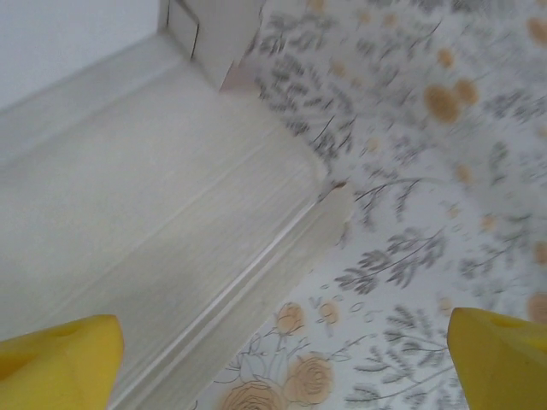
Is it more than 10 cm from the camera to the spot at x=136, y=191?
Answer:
yes
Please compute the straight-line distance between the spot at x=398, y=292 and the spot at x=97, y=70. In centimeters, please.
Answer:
Best guess: 24.7 cm.
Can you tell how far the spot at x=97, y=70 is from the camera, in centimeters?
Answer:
20.1 cm.
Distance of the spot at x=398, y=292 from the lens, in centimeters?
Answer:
The depth is 23.7 cm.
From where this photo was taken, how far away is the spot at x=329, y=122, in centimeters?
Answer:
The camera is 25.2 cm from the spot at x=329, y=122.
